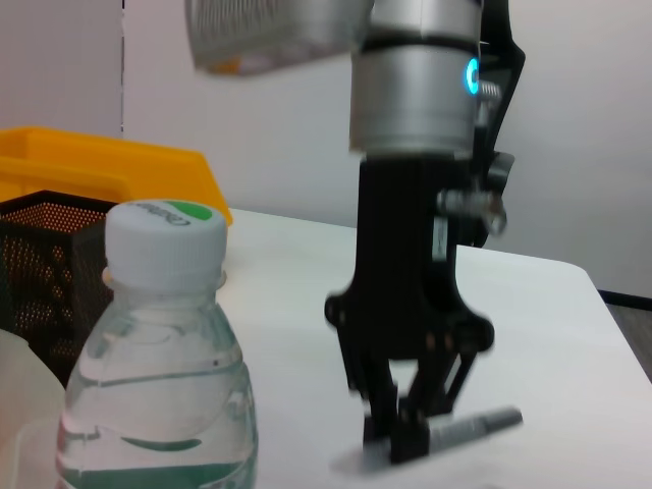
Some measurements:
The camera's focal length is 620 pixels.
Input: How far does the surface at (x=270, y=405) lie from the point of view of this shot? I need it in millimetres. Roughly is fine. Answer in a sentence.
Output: Along the camera's viewing axis, the surface at (x=270, y=405) is 405 millimetres out.
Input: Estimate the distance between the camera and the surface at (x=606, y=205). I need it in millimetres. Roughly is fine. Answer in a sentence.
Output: In this image, the depth of the surface at (x=606, y=205) is roughly 2337 millimetres.
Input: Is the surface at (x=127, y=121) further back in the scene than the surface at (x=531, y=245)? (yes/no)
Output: no
